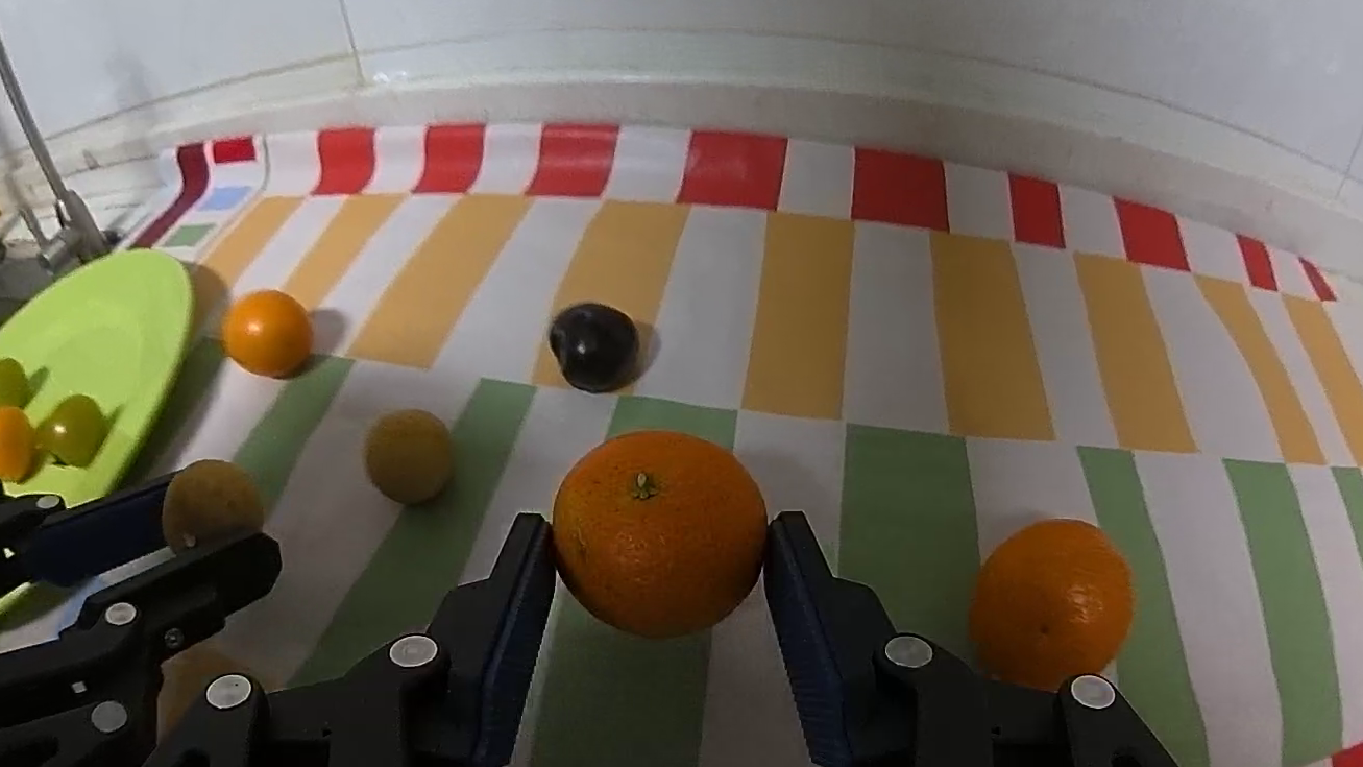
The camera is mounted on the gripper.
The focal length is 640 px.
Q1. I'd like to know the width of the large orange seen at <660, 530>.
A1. 3.9 centimeters

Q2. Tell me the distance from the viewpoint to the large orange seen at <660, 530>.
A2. 10.6 centimeters

